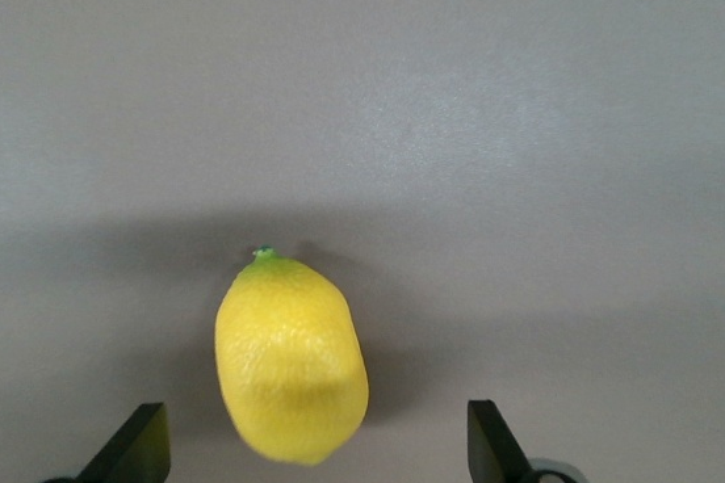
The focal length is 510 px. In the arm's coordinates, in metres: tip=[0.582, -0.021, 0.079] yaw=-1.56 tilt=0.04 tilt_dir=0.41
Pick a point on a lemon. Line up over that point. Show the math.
Lemon: at (292, 357)
Going straight down, the gripper lands at: (325, 374)
Gap right in the picture ~ -0.012 m
Gap up in the picture ~ 0.007 m
Picture right, in the arm's axes = (cos(yaw), sin(yaw)) = (cos(-1.56), sin(-1.56)) = (0.011, -1.000)
Picture up, in the arm's axes = (-sin(yaw), cos(yaw)) = (1.000, 0.011)
Move = gap right * picture right + gap up * picture up = -0.012 * (0.011, -1.000) + 0.007 * (1.000, 0.011) = (0.007, 0.012) m
Goal = tip + move = (0.582, -0.021) + (0.007, 0.012) = (0.589, -0.009) m
Length of the move = sqrt(0.007**2 + 0.012**2) = 0.014 m
Lined up before moving (within 0.02 m)? 0.014 < 0.02, so yes
